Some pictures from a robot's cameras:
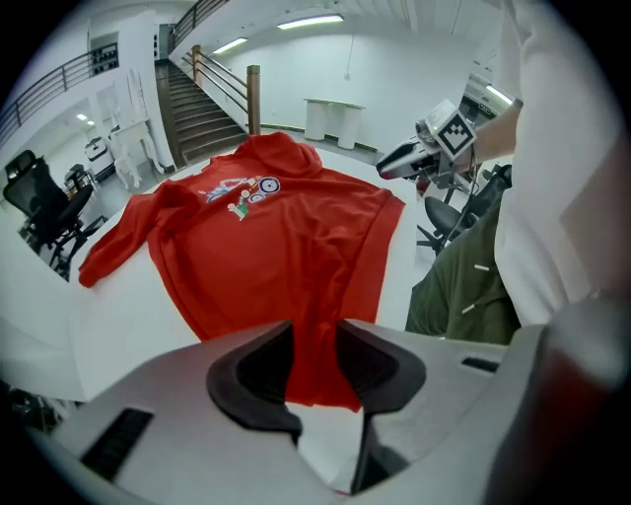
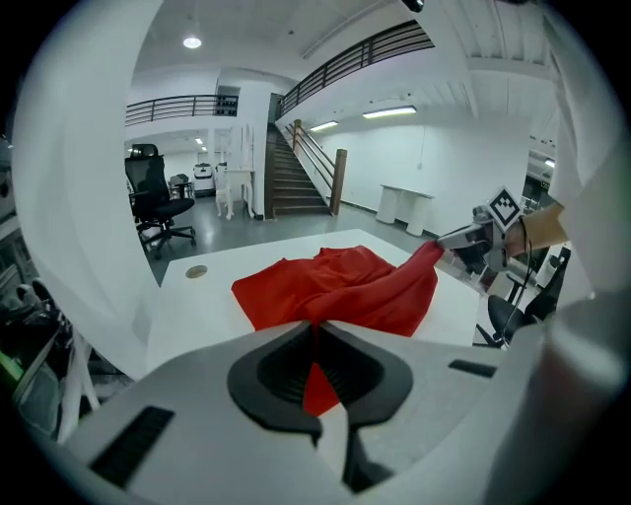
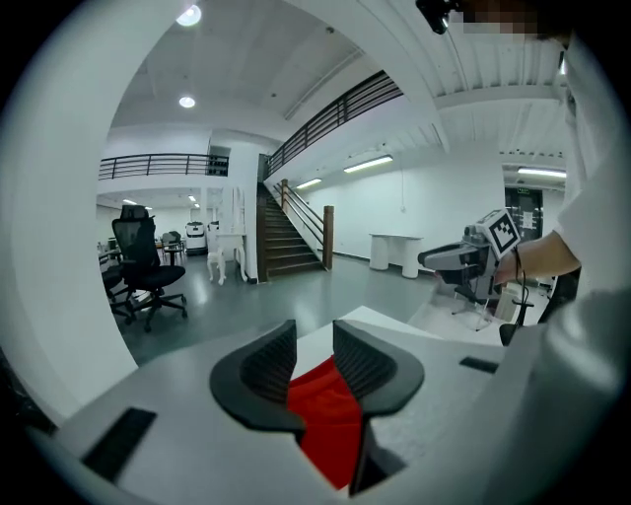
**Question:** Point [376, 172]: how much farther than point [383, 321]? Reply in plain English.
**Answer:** The distance from the camera to point [376, 172] minus the distance to point [383, 321] comes out to 2738 millimetres.

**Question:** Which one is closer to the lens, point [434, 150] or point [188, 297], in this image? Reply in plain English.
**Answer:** In the comparison between point [434, 150] and point [188, 297], the closer to the camera is point [188, 297].

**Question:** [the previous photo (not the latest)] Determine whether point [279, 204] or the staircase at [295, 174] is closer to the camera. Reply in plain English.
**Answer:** Comparing how far point [279, 204] and the staircase at [295, 174] are from the camera, the nearer is point [279, 204].

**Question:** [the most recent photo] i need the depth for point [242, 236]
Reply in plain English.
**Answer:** The range from the camera to point [242, 236] is 2210 millimetres.

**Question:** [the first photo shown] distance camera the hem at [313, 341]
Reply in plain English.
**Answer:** The range from the camera to the hem at [313, 341] is 127 millimetres.

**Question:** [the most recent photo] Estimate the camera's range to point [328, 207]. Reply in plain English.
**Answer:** Along the camera's viewing axis, point [328, 207] is 2856 millimetres out.

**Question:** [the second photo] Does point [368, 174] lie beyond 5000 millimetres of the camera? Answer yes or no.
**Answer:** no

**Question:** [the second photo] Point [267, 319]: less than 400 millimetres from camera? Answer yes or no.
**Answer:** yes

